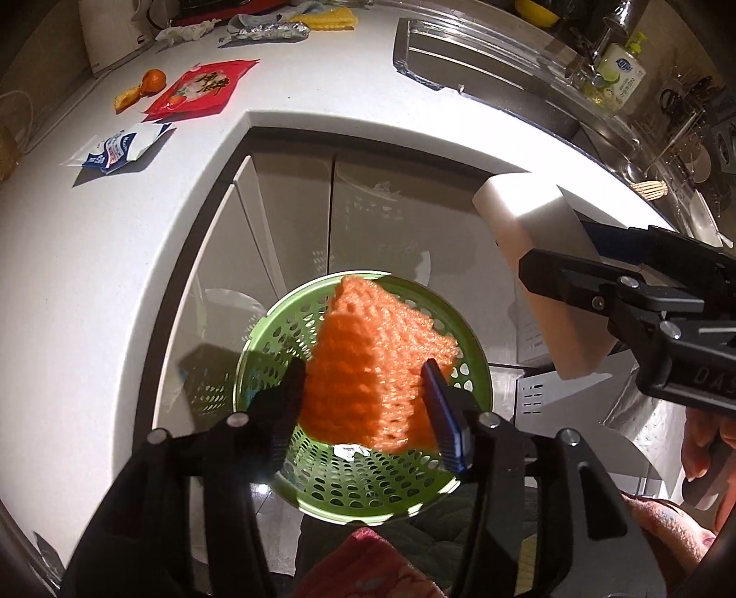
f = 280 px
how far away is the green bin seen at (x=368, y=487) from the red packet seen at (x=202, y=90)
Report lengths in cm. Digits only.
46.5
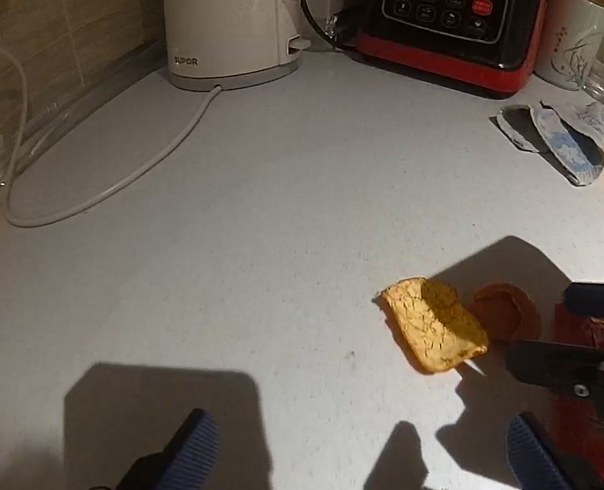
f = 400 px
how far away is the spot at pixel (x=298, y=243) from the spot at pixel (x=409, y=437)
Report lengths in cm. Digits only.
12.4
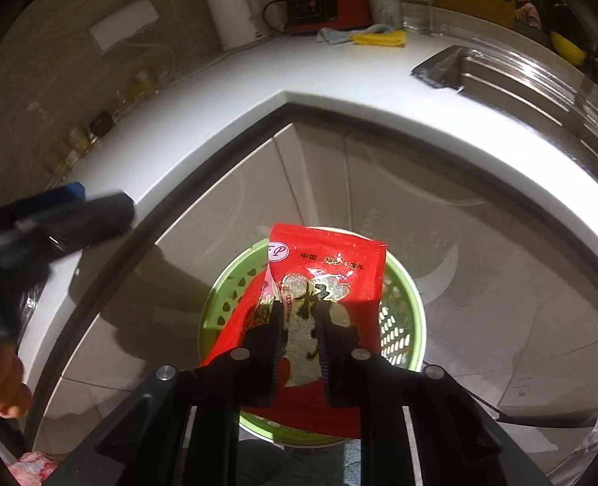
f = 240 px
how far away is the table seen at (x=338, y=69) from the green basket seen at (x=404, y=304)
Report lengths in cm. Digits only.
31.2
